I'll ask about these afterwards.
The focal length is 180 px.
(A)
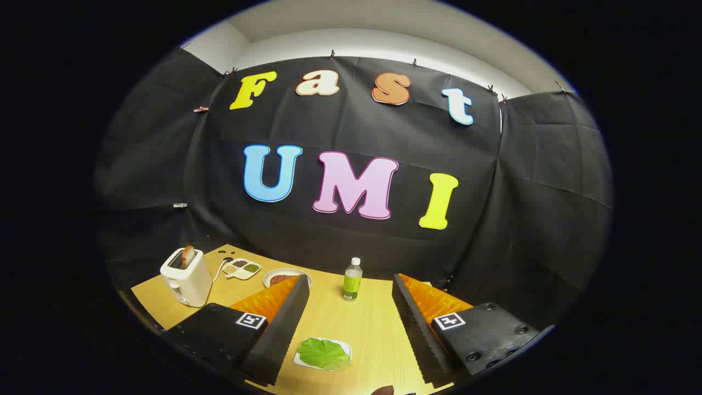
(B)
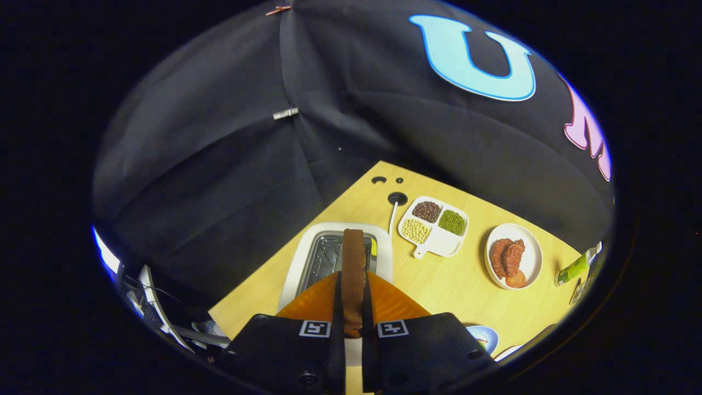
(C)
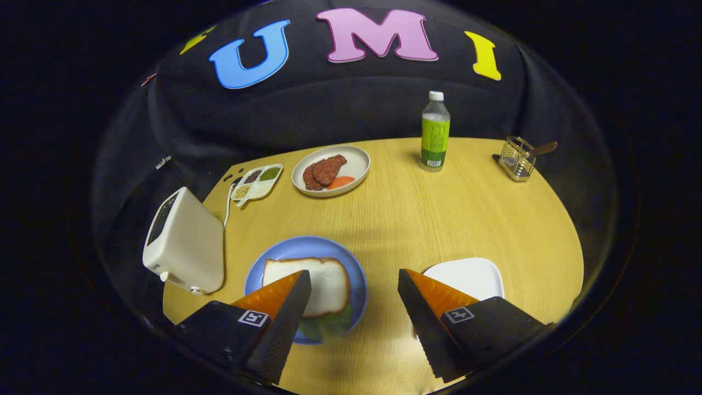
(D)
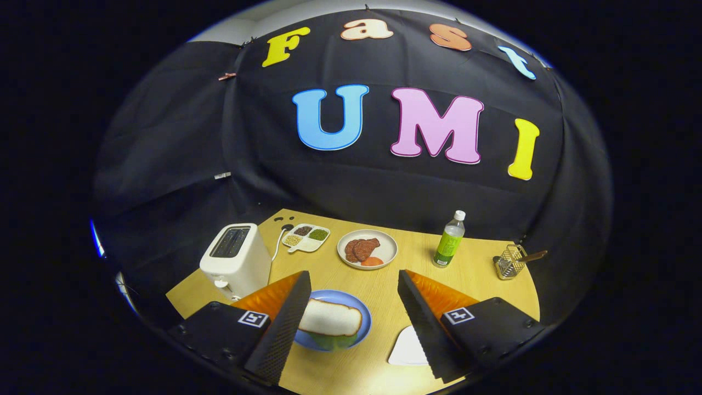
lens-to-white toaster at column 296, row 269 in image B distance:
199 mm
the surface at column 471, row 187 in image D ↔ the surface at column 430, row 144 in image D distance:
264 mm
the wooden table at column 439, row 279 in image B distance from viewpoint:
320 mm
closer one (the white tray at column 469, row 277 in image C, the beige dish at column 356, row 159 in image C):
the white tray
